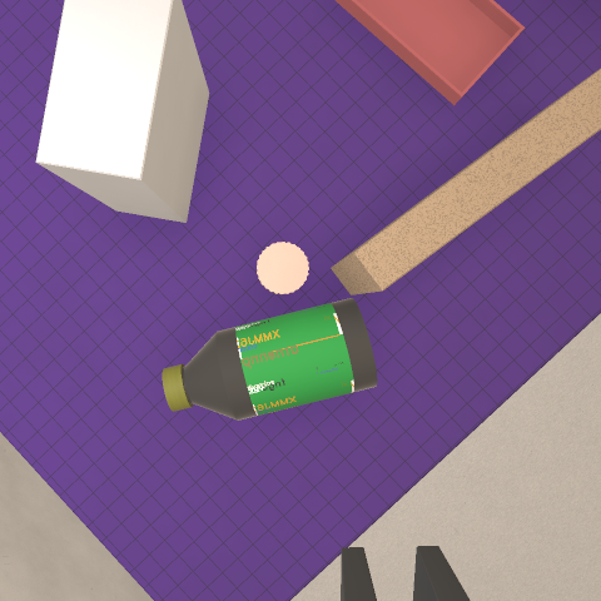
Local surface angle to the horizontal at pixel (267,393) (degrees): 28
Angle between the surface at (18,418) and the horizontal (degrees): 0
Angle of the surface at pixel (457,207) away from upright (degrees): 90
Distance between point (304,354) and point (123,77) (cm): 19
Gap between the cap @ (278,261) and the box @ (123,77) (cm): 6
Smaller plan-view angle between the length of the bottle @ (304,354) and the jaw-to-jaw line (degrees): 13
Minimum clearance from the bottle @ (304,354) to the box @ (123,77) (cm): 8
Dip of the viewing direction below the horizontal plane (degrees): 87
